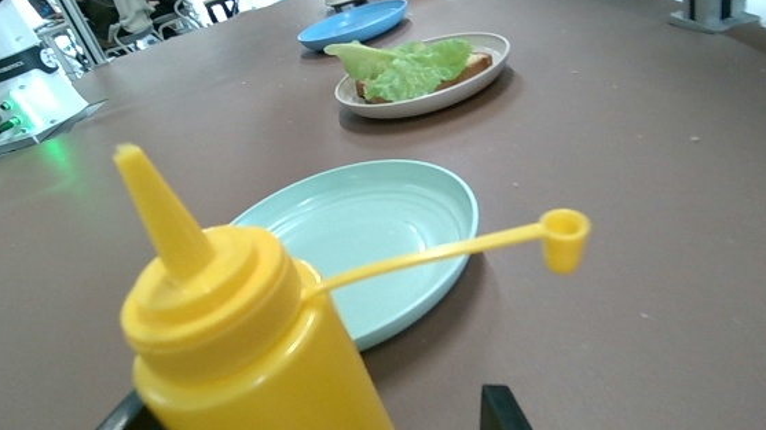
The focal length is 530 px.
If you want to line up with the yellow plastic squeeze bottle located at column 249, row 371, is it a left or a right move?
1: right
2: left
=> 2
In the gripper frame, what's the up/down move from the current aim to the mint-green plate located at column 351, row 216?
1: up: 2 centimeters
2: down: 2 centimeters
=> 1
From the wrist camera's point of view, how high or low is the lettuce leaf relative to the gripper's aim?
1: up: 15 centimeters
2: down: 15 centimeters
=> 1
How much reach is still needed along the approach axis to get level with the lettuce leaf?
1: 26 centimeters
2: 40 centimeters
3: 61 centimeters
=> 2
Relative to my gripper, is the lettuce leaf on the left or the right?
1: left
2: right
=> 2
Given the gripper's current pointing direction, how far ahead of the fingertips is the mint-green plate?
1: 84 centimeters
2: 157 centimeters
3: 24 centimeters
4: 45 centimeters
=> 3
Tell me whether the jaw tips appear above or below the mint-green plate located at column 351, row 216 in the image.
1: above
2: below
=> 2
